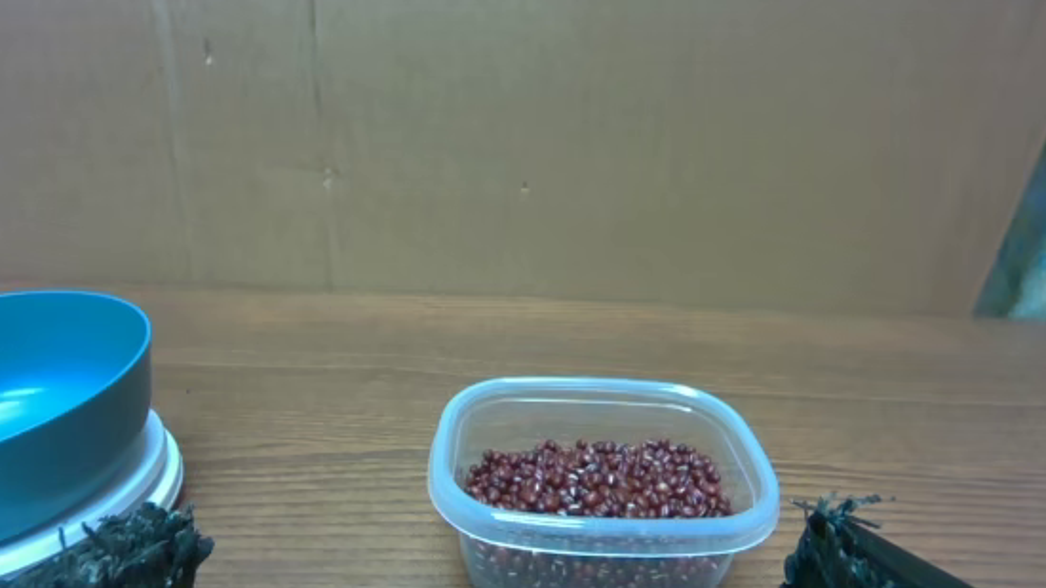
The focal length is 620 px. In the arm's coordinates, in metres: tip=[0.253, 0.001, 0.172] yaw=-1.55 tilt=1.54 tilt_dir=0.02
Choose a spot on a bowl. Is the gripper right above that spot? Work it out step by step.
Bowl: pixel (25, 364)
Spot straight below the gripper: below the picture
Gap right in the picture ≈ -0.281 m
Gap up in the picture ≈ 0.243 m
Picture right, in the arm's axes = (cos(yaw), sin(yaw)) = (cos(-1.55), sin(-1.55)) = (0.021, -1.000)
Picture up, in the arm's axes = (-sin(yaw), cos(yaw)) = (1.000, 0.021)
Move = gap right × picture right + gap up × picture up = -0.281 × (0.021, -1.000) + 0.243 × (1.000, 0.021) = (0.237, 0.286) m
Goal = tip + move = (0.253, 0.001) + (0.237, 0.286) = (0.490, 0.287) m
Distance to move = √(0.237² + 0.286²) = 0.371 m
Lined up (within 0.02 m)? 0.371 ≥ 0.02, so no
